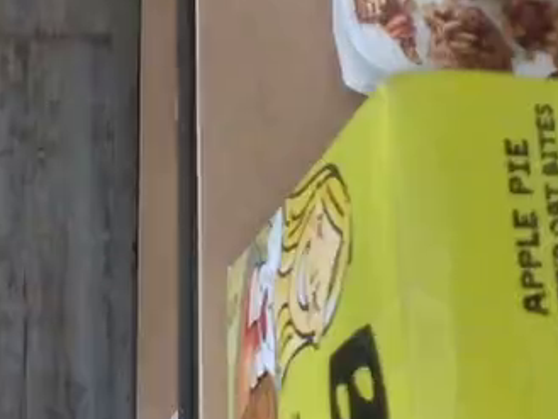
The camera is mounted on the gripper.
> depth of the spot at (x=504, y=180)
6.4 in.
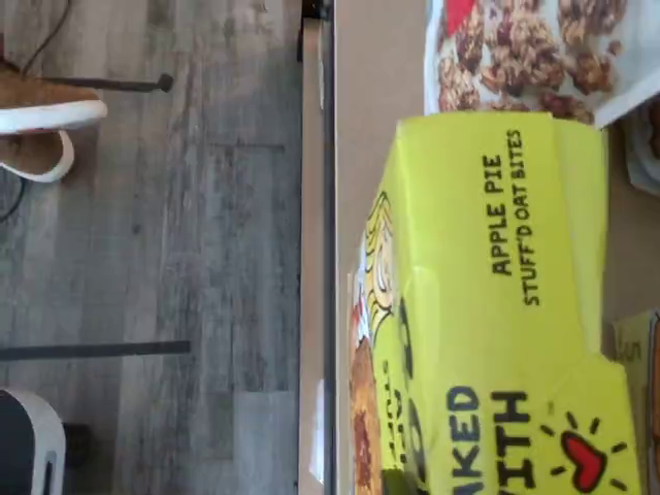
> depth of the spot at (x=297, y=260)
41.4 in.
